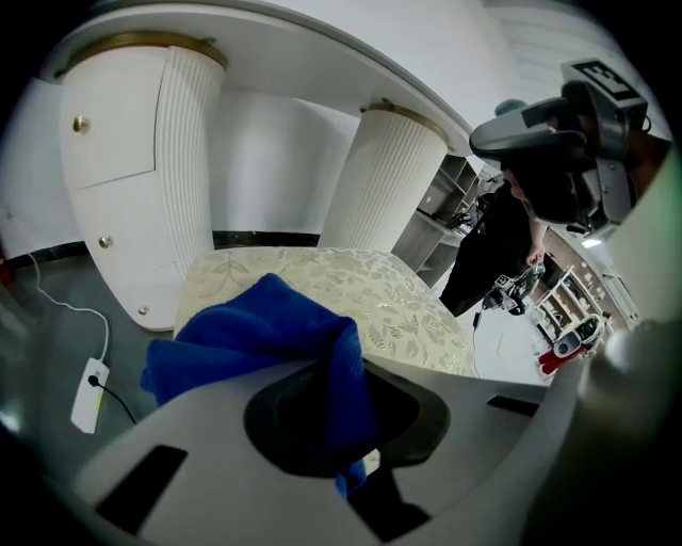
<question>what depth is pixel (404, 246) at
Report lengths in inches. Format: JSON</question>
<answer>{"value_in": 47.7}</answer>
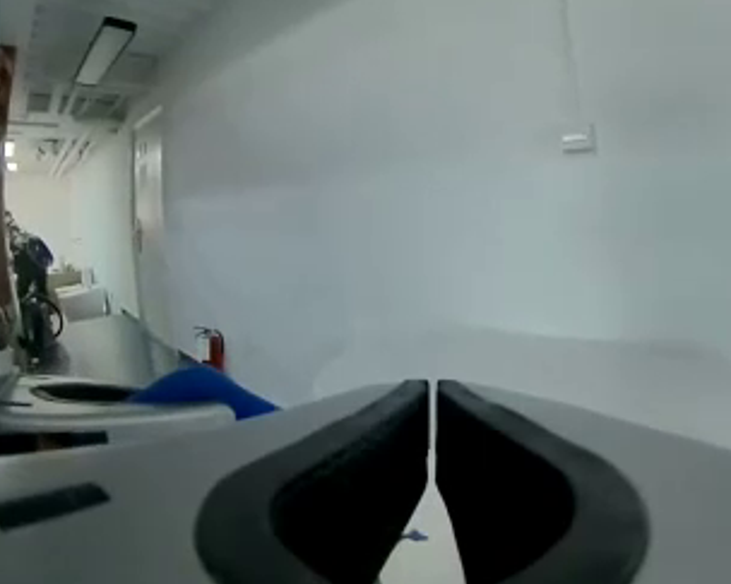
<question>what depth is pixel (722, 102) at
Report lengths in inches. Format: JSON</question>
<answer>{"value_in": 21.5}</answer>
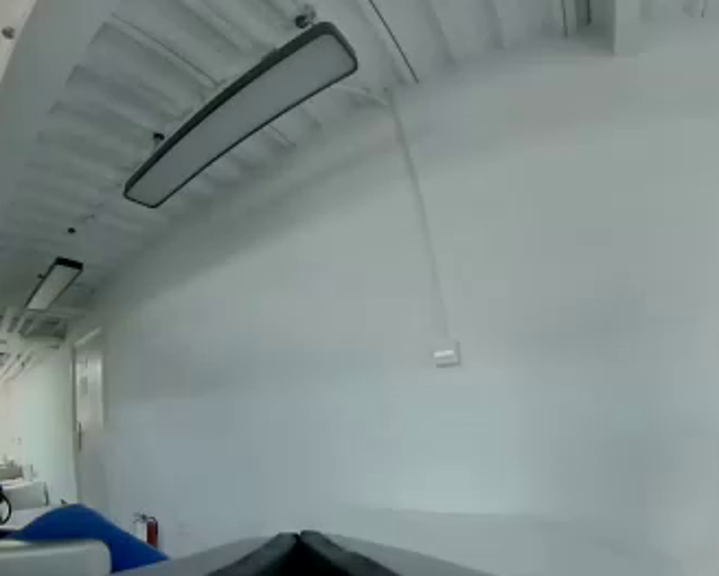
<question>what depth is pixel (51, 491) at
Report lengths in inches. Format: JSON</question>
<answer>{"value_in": 109.7}</answer>
